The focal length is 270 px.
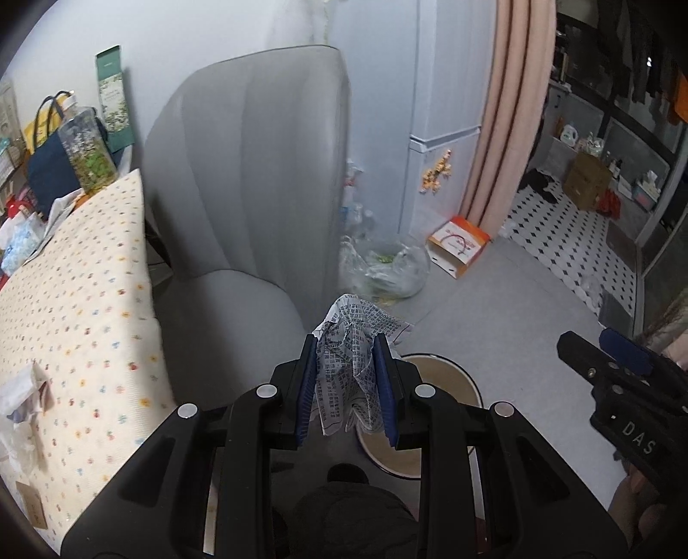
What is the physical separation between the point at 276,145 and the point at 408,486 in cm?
94.2

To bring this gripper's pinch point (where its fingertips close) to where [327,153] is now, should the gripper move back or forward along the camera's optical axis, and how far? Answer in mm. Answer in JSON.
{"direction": "forward", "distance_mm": 143}

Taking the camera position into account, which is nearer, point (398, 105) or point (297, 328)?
point (297, 328)

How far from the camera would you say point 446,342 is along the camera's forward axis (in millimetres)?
923

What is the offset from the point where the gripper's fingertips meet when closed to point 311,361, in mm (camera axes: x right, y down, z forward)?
(-12, 0, -28)

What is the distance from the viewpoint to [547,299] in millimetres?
1013

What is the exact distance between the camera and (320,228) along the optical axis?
0.318 metres

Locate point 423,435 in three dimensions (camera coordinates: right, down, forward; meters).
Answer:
(0.023, 0.046, 0.064)

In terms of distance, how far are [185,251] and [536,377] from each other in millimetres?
1256

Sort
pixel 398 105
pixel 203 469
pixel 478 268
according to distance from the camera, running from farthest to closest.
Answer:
pixel 478 268
pixel 398 105
pixel 203 469

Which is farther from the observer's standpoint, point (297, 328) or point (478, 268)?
point (478, 268)

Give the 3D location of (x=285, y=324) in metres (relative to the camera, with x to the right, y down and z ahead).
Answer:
(-0.112, 0.095, 0.501)

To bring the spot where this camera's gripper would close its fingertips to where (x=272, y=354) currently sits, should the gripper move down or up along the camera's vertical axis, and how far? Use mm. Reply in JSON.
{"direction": "down", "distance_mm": 111}

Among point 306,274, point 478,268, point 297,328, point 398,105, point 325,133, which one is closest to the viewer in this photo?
point 325,133

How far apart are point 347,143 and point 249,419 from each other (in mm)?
295

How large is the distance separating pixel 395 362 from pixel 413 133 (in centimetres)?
79.9

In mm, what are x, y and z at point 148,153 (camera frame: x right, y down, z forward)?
(-405, -252, 393)

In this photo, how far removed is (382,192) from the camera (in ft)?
3.205

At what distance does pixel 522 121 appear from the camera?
715 millimetres

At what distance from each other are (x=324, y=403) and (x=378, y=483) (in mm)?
785

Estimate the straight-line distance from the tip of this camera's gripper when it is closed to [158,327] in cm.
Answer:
19.4

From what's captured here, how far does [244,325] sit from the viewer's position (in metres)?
0.499

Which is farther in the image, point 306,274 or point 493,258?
point 493,258

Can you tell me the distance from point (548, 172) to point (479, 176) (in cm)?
172.9

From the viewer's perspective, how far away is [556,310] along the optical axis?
3.182ft

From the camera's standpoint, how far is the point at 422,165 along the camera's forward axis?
77.5 centimetres

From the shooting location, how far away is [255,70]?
1.091 ft
